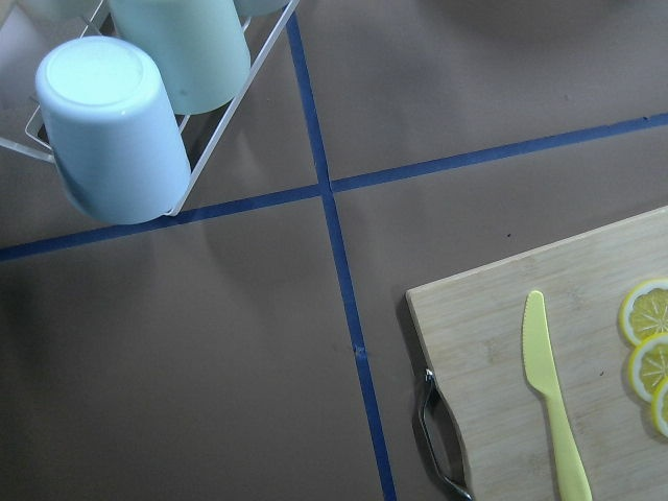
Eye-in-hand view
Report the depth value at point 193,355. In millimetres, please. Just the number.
383
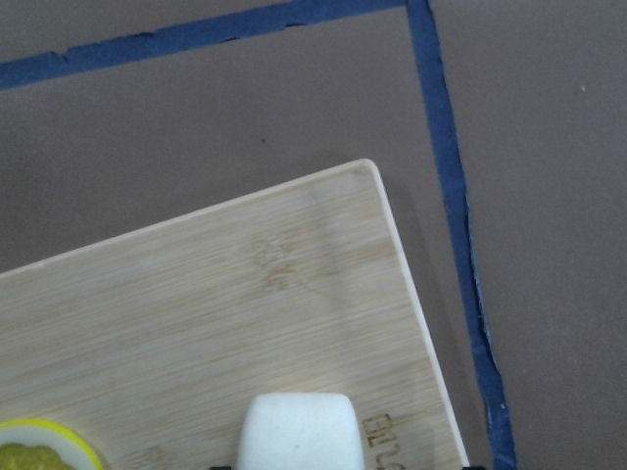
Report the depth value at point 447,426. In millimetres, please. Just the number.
163
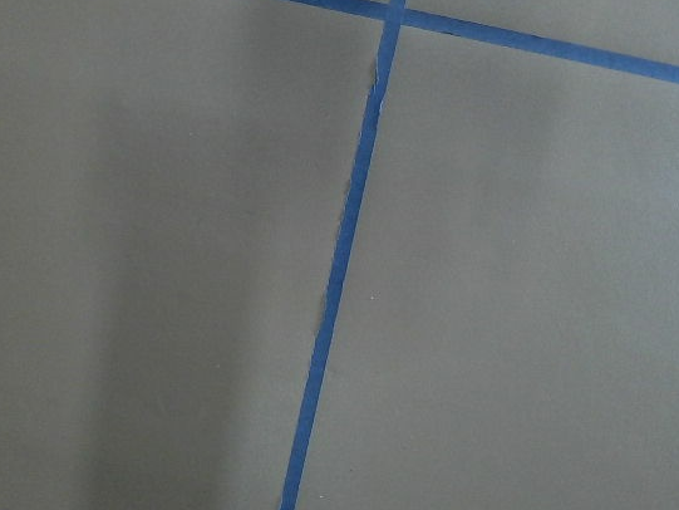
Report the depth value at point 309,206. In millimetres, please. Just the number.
371
